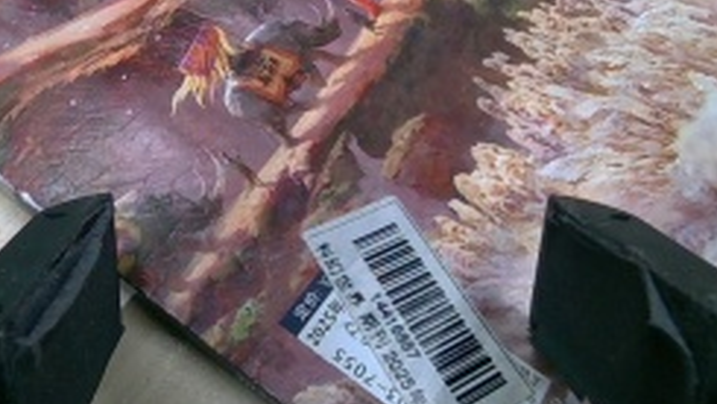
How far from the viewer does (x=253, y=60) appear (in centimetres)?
14.5

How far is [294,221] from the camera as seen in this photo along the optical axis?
0.129m

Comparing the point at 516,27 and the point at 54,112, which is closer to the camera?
the point at 54,112

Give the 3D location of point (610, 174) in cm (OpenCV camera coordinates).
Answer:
(5.6, -0.6, 15.2)

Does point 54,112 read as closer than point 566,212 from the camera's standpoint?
No

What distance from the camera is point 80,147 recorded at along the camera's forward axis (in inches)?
4.97

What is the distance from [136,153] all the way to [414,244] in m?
0.061

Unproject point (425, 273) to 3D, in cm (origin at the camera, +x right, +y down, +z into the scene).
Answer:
(1.3, 1.4, 12.9)

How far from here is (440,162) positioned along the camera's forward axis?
14.2 centimetres

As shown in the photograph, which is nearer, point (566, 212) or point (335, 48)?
point (566, 212)

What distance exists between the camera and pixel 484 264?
5.20 inches

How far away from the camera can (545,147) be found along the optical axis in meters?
0.150

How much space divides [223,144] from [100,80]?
0.032 meters

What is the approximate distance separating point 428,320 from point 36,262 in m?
0.076

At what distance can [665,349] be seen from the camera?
0.079 meters

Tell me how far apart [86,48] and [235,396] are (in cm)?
8.4

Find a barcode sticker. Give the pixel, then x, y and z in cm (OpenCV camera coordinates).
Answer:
(408, 303), at (0.9, 2.0, 12.5)

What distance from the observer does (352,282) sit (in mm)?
125

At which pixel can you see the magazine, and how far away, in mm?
(314, 45), 152 mm
